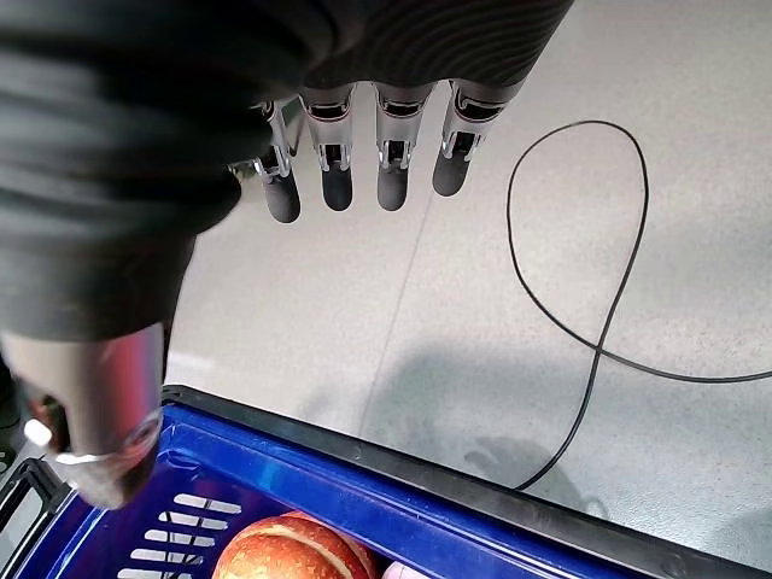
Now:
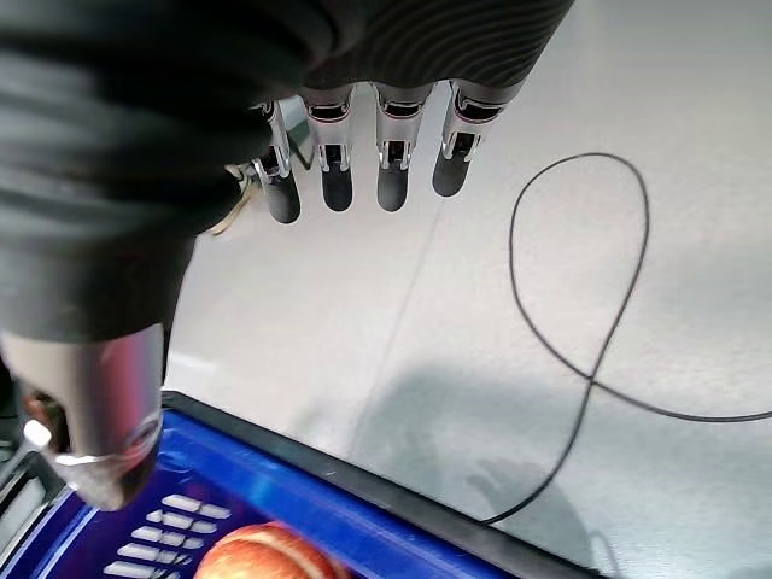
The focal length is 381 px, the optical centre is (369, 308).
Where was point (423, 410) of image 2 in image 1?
[430, 391]
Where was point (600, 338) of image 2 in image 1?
[604, 307]
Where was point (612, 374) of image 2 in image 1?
[619, 342]
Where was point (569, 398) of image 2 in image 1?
[577, 369]
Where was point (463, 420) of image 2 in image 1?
[471, 398]
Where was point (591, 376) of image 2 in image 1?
[598, 346]
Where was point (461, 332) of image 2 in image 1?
[463, 310]
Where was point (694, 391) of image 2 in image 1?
[702, 353]
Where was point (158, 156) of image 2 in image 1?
on the gripper
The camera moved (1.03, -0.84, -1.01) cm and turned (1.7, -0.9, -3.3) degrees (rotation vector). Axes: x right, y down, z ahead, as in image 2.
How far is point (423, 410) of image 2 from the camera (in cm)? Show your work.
In image 1: (430, 391)
Lens distortion: small
Without the rotation = (430, 391) rotated by (-1.7, 0.9, 3.3) degrees = (431, 407)
Parallax in x = 431 - 423 = 8 px, too small to triangulate
Depth by eye ≈ 62.2 cm
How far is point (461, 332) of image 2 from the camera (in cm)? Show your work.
In image 1: (463, 310)
Lens distortion: small
Without the rotation = (463, 310) rotated by (-1.7, 0.9, 3.3) degrees = (469, 327)
Parallax in x = 469 - 461 = 8 px, too small to triangulate
Depth by eye ≈ 66.8 cm
